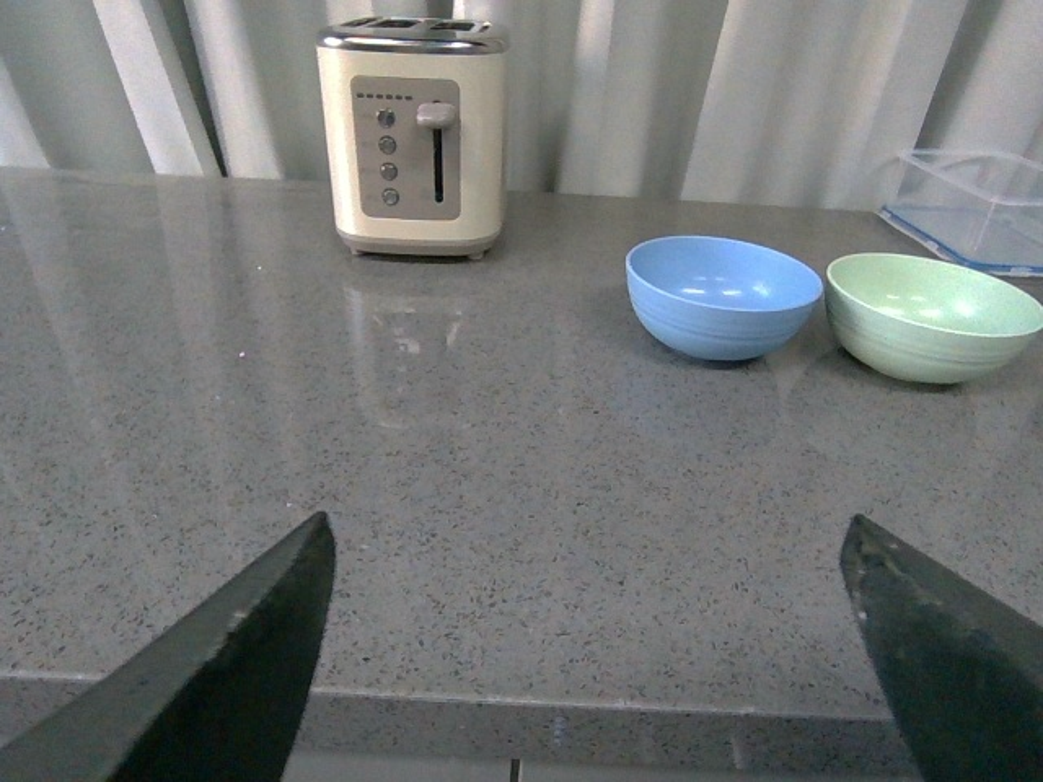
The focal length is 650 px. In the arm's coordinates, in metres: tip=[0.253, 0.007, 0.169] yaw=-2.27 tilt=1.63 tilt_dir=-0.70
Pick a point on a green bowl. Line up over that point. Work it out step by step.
Green bowl: pixel (936, 346)
Where the gripper would land: below the picture
Offset right in the picture ≈ 0.244 m
Offset up in the picture ≈ 0.280 m
Picture right, in the arm's axes = (cos(yaw), sin(yaw)) = (cos(-2.27), sin(-2.27)) = (-0.644, -0.765)
Picture up, in the arm's axes = (-sin(yaw), cos(yaw)) = (0.765, -0.644)
Move = offset right × picture right + offset up × picture up = 0.244 × (-0.644, -0.765) + 0.280 × (0.765, -0.644) = (0.057, -0.367) m
New position = tip + move = (0.253, 0.007) + (0.057, -0.367) = (0.310, -0.360) m
Distance to move = √(0.057² + (-0.367)²) = 0.371 m
Lined up to begin with (within 0.02 m)? 0.371 ≥ 0.02, so no
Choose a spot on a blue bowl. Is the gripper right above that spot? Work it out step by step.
Blue bowl: pixel (726, 289)
Where the gripper would land: below the picture
Offset right in the picture ≈ 0.153 m
Offset up in the picture ≈ 0.403 m
Picture right, in the arm's axes = (cos(yaw), sin(yaw)) = (cos(-2.27), sin(-2.27)) = (-0.644, -0.765)
Picture up, in the arm's axes = (-sin(yaw), cos(yaw)) = (0.765, -0.644)
Move = offset right × picture right + offset up × picture up = 0.153 × (-0.644, -0.765) + 0.403 × (0.765, -0.644) = (0.210, -0.377) m
New position = tip + move = (0.253, 0.007) + (0.210, -0.377) = (0.463, -0.370) m
Distance to move = √(0.210² + (-0.377)²) = 0.432 m
Lined up (within 0.02 m)? 0.432 ≥ 0.02, so no
